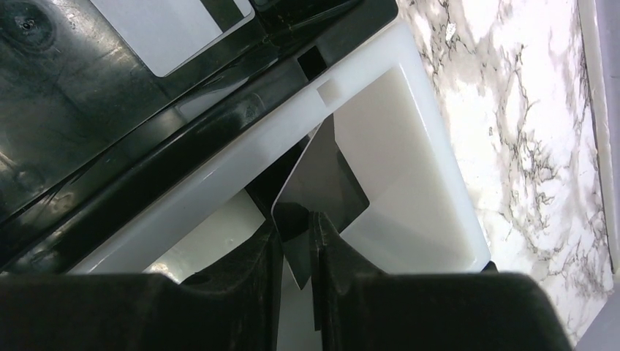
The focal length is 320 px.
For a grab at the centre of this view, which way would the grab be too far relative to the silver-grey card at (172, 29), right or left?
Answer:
Right
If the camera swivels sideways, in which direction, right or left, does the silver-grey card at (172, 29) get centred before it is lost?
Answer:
Left
